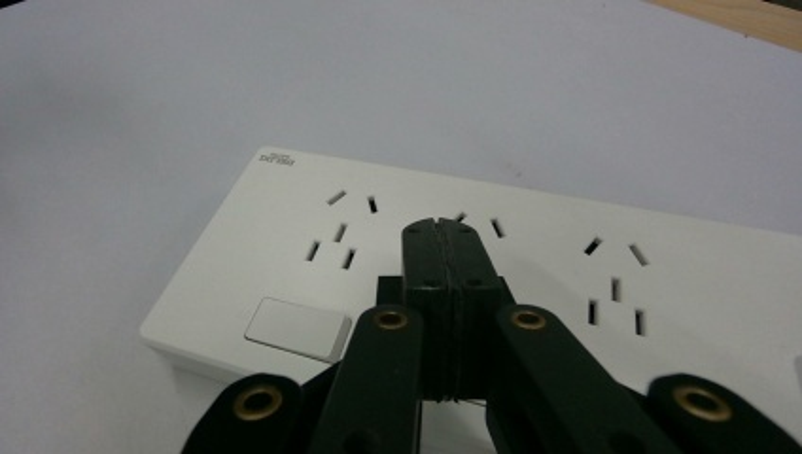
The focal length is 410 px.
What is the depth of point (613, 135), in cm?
19.3
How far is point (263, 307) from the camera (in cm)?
12.5
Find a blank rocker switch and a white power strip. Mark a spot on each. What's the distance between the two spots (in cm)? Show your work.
Blank rocker switch: pixel (296, 330), depth ~ 12.0 cm
White power strip: pixel (528, 284), depth ~ 12.4 cm
Difference in the image plane ~ 7.0 cm
Depth difference = 12.4 - 12.0 = 0.4 cm
Distance = sqrt(difference in the image plane**2 + depth difference**2) = sqrt(7.0**2 + 0.4**2) = 7.0 cm
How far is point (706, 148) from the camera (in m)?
0.185
